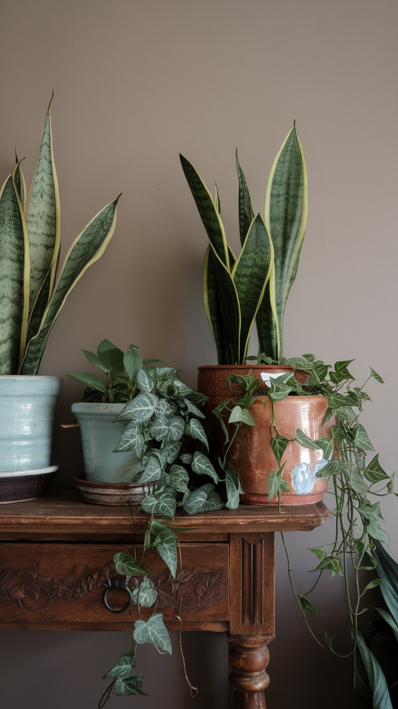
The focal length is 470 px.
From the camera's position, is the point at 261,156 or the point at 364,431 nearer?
the point at 364,431

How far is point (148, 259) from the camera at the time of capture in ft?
3.28

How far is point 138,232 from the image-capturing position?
1.00m

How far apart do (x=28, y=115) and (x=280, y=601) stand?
3.78 ft

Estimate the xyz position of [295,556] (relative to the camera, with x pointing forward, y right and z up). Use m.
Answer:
(0.95, 0.20, -0.41)

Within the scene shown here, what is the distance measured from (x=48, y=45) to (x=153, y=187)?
395 mm

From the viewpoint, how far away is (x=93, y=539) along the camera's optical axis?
0.68 m

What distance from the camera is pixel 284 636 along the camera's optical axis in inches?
37.1

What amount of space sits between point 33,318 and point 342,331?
61 cm

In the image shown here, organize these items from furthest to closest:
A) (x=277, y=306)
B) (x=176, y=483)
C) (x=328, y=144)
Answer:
(x=328, y=144)
(x=277, y=306)
(x=176, y=483)

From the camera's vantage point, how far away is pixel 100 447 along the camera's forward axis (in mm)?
712

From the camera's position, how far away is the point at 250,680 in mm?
661

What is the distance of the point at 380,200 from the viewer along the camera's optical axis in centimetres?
100

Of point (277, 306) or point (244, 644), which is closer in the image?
point (244, 644)

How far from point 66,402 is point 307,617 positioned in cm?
66

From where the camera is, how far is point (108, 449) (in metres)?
0.71

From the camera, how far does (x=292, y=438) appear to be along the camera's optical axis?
0.67 metres

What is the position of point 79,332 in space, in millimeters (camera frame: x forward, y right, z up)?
(996, -253, 47)

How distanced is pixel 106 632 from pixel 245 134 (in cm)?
109

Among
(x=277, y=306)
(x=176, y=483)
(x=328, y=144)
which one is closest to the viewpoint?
(x=176, y=483)

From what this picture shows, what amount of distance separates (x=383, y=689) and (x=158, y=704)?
17.9 inches

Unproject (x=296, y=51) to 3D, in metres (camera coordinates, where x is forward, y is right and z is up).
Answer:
(1.01, 0.21, 0.66)

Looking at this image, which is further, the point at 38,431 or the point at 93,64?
the point at 93,64
